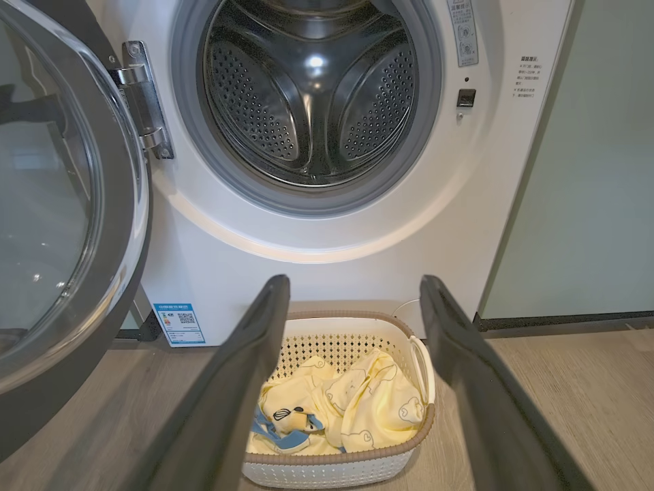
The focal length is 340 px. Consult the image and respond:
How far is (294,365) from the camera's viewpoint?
0.607 meters

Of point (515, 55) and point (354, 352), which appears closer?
point (515, 55)

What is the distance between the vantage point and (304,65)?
1.337ft

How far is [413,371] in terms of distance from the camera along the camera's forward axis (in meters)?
0.486

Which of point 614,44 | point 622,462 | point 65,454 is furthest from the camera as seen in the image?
point 65,454

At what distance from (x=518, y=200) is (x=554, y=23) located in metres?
0.230

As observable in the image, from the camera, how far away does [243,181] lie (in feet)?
1.600

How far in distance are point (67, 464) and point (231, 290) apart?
37.2 centimetres

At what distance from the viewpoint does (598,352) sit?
2.133 ft

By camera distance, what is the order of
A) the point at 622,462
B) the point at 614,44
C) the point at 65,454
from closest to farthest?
the point at 614,44
the point at 622,462
the point at 65,454

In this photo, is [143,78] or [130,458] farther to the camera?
[130,458]

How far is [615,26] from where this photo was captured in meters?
0.340

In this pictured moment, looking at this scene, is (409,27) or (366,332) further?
(366,332)

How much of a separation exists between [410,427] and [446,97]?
41.7 cm

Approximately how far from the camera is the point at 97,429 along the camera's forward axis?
0.596 meters

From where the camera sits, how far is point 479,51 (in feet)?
1.235

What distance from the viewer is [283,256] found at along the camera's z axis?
1.804 feet

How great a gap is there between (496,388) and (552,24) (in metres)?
0.449

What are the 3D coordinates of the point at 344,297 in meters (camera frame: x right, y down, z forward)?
(0.032, 0.093, 0.597)

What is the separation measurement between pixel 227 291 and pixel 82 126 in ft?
1.114

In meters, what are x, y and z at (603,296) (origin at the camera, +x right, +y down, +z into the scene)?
(0.536, 0.100, 0.598)

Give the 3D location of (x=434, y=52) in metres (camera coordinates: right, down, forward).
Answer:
(0.127, -0.228, 0.380)

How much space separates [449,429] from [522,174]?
422 mm
